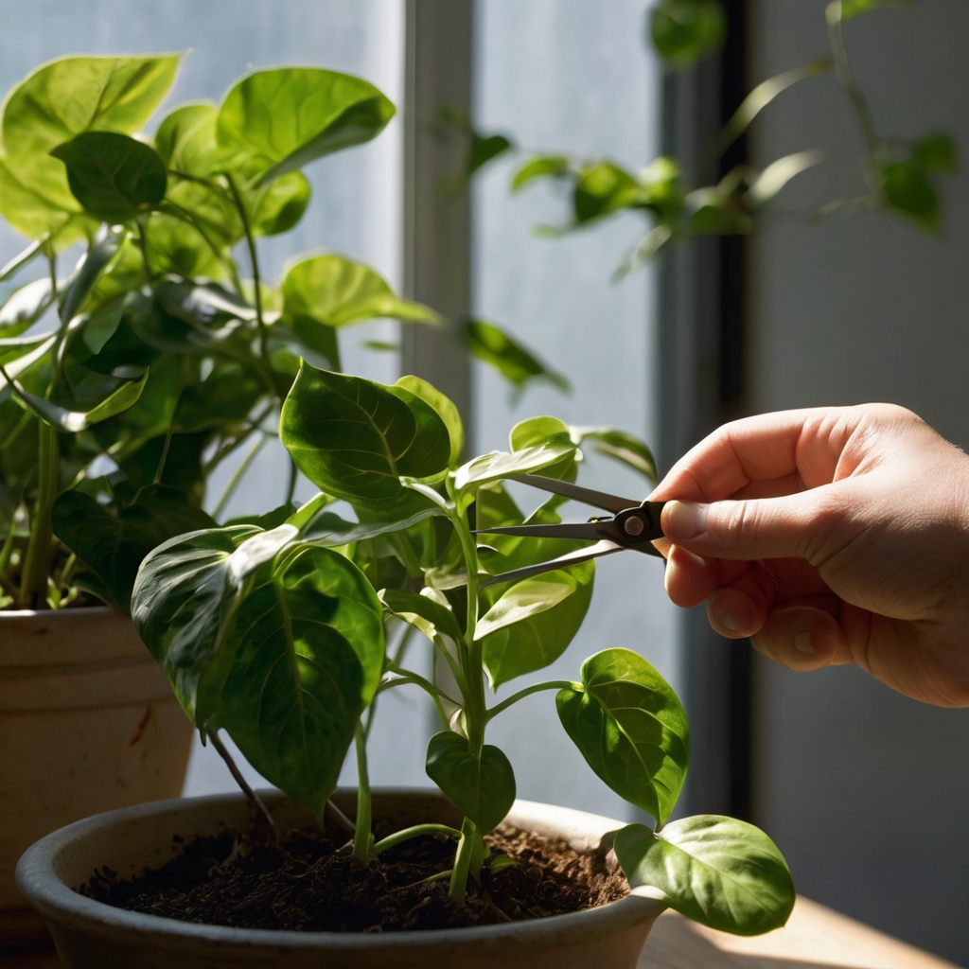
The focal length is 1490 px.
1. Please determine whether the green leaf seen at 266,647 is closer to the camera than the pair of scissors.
Yep
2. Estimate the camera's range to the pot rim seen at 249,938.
49 cm
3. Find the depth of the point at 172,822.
64 cm
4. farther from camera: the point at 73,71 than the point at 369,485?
Yep
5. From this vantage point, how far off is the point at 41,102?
72 cm
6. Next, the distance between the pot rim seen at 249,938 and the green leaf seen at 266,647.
10 cm
